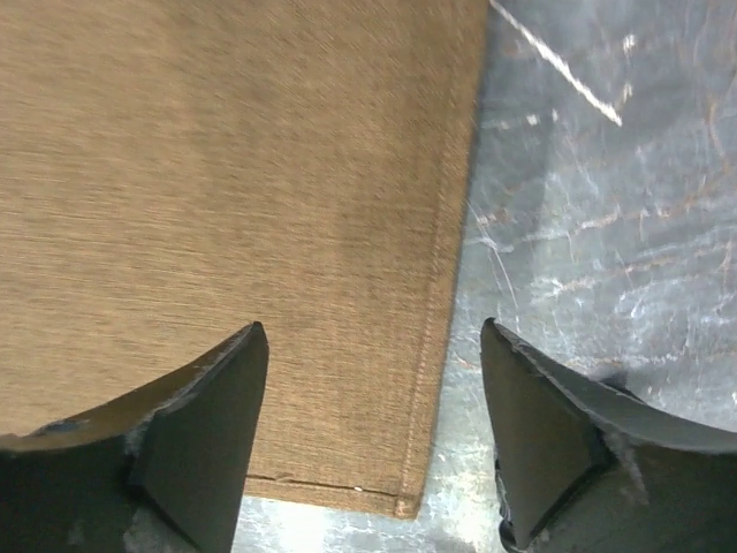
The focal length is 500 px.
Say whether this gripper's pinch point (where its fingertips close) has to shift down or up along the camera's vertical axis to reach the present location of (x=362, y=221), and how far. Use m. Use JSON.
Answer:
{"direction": "up", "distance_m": 0.038}

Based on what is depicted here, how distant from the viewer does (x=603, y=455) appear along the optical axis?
0.068 metres

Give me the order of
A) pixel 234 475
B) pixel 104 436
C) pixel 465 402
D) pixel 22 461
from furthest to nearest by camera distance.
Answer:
1. pixel 465 402
2. pixel 234 475
3. pixel 104 436
4. pixel 22 461

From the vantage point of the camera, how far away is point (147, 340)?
224mm

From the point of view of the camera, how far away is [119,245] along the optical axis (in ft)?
0.674

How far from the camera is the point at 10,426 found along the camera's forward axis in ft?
0.851

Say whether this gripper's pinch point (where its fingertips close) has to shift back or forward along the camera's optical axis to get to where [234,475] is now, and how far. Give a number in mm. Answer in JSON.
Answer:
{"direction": "back", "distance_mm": 35}

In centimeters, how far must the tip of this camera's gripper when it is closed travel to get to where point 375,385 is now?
7.3

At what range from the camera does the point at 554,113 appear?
0.528 ft

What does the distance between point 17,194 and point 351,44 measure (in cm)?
14.8

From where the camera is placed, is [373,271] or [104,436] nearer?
[104,436]

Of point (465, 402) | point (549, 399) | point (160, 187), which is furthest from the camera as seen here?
point (465, 402)

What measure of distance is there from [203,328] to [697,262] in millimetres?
195

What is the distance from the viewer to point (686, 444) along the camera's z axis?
0.208 ft

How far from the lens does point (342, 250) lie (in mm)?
192

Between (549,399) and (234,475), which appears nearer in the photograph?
(549,399)

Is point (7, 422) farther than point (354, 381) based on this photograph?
Yes

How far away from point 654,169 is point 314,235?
4.76 inches

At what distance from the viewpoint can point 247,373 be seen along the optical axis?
0.125 meters

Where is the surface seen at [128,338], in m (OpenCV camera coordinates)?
(-0.108, 0.028, 0.225)

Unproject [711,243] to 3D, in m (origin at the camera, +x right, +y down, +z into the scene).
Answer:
(0.120, -0.011, 0.170)

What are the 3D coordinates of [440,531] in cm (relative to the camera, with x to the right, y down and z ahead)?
(3.6, 12.8, 24.8)

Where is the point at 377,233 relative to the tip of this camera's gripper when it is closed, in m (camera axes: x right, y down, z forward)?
(0.002, -0.033, 0.038)

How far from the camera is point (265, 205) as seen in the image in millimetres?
189

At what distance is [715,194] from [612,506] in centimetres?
14.2

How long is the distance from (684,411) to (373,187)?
0.511 ft

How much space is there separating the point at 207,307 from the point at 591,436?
0.173 m
